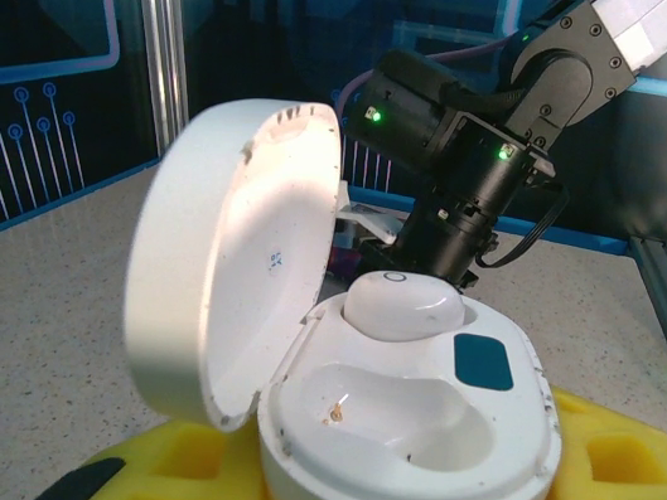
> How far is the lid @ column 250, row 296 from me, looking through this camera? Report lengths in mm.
Depth: 70 millimetres.
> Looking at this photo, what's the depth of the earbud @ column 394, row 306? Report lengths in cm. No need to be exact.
It's 8 centimetres away.
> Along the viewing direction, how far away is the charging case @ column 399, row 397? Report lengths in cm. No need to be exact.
Around 6 centimetres.
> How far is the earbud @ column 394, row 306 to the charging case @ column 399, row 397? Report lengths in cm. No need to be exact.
Around 2 centimetres, point to point.
